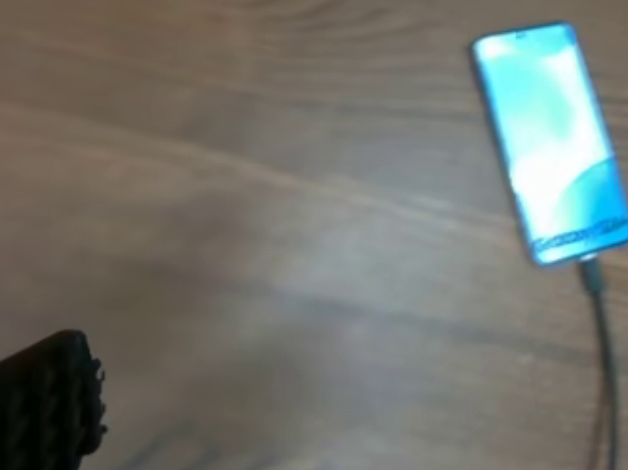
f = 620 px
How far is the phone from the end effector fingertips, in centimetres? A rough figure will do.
34 centimeters
